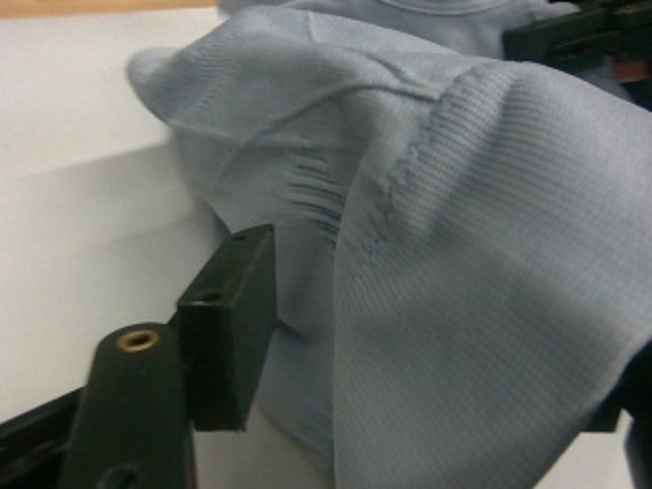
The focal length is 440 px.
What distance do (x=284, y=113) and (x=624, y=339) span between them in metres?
0.116

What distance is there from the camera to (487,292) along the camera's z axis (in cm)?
8.1

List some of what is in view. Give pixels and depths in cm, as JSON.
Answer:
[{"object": "garment", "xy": [487, 253], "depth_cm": 8.2}]

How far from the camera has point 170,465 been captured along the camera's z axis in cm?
5.0

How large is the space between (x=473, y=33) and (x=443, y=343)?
6.30 inches

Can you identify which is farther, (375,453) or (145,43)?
(145,43)

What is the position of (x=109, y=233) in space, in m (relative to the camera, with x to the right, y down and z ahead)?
(-0.103, -0.005, 0.216)

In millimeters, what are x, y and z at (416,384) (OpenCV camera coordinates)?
(18, 28, 88)

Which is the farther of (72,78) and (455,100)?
(72,78)

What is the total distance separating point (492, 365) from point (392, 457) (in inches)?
1.11

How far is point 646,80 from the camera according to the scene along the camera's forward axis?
0.606 feet

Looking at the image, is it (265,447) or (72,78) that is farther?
(72,78)

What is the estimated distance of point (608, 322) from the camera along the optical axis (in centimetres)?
6.8

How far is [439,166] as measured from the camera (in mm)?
91

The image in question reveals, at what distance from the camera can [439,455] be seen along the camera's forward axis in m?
0.082

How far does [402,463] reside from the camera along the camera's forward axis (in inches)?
3.40

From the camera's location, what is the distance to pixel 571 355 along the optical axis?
0.229 feet

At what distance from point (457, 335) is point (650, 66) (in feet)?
0.567
